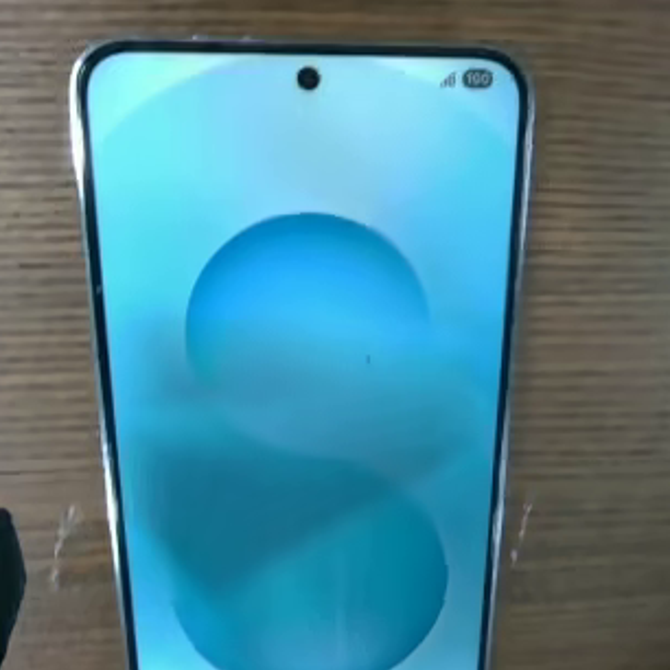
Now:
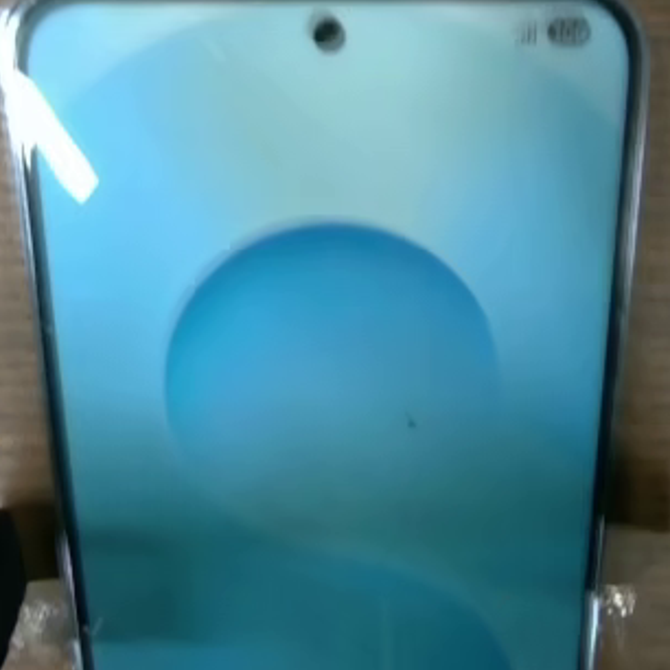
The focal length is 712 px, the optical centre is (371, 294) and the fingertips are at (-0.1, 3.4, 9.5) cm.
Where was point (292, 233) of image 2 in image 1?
[283, 220]
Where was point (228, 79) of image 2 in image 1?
[236, 110]
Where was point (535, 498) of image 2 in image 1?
[454, 418]
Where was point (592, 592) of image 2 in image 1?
[499, 488]
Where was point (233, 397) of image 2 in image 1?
[237, 338]
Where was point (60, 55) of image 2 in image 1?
[111, 89]
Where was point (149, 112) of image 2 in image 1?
[178, 131]
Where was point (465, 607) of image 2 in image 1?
[404, 497]
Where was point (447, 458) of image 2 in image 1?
[392, 387]
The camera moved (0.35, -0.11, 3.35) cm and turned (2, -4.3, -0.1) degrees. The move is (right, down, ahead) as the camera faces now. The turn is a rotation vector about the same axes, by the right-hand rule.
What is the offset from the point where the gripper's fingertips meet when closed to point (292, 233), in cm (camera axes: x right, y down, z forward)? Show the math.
In image 1: (283, 220)
Lens distortion: small
With the camera's turn undone = (283, 220) rotated by (-2, 4.3, 0.1) degrees = (337, 245)
Disparity in x = 337 − 292 = 45 px
Pixels from centre = 337 − 371 = -34 px
Depth = (focal length × move right − pixels from centre × move ahead) / disparity = (712 × 0.35 − (-34) × 3.35) / 45 = (249.2 − (-113.9)) / 45 = 363.1 / 45 = 8.1 cm
Right of the camera = (x − centre x) × depth / focal length = (292 − 371) × 8.1 / 712 = -0.9 cm
Down from the camera = (y − centre y) × depth / focal length = (233 − 294) × 8.1 / 712 = -0.7 cm
Offset = (right, down, depth) − fingertips = (-0.9, -0.7, 8.1) − (-0.1, 3.4, 9.5) = (-0.8, -4.1, -1.4) cm
Between the fingers? no
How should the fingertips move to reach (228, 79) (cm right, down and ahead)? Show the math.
In image 1: (236, 110)
Lens distortion: small
With the camera's turn undone = (236, 110) rotated by (-2, 4.3, 0.1) degrees = (292, 138)
Disparity in x = 292 − 228 = 64 px
Pixels from centre = 292 − 371 = -79 px
Depth = (focal length × move right − pixels from centre × move ahead) / disparity = (712 × 0.35 − (-79) × 3.35) / 64 = (249.2 − (-264.65)) / 64 = 513.85 / 64 = 8.0 cm
Right of the camera = (x − centre x) × depth / focal length = (228 − 371) × 8.0 / 712 = -1.6 cm
Down from the camera = (y − centre y) × depth / focal length = (79 − 294) × 8.0 / 712 = -2.4 cm
Offset = (right, down, depth) − fingertips = (-1.6, -2.4, 8.0) − (-0.1, 3.4, 9.5) = (-1.5, -5.8, -1.5) cm
Between the fingers? no
